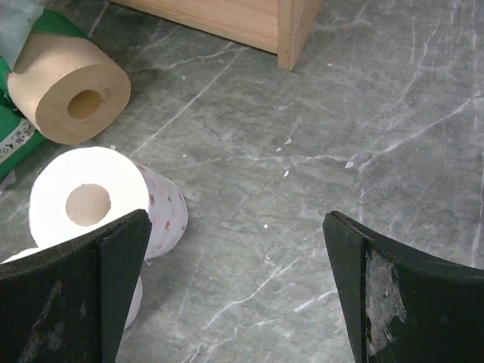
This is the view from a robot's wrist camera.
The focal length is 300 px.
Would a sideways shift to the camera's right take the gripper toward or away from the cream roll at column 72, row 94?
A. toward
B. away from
B
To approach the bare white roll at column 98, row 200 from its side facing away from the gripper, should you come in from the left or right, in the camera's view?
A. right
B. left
B
